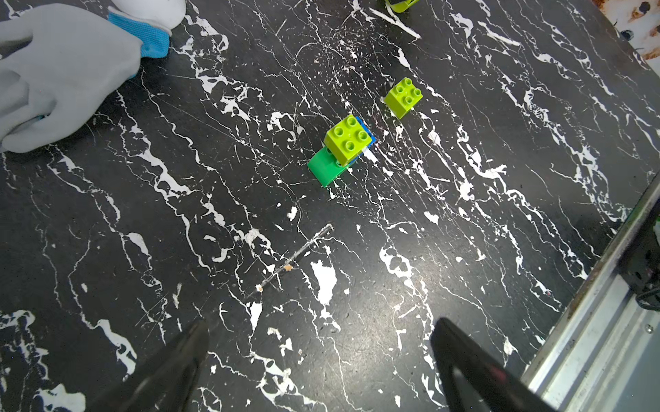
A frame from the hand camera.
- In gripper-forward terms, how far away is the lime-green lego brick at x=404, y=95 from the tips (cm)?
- About 23.3 cm.
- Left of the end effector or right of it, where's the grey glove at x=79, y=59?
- Left.
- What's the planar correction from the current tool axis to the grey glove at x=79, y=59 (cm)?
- Left: 22.8 cm and up: 10.3 cm.
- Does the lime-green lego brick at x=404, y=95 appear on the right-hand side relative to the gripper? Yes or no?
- Yes.
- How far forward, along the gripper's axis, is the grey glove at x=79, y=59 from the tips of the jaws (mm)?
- About 187 mm.
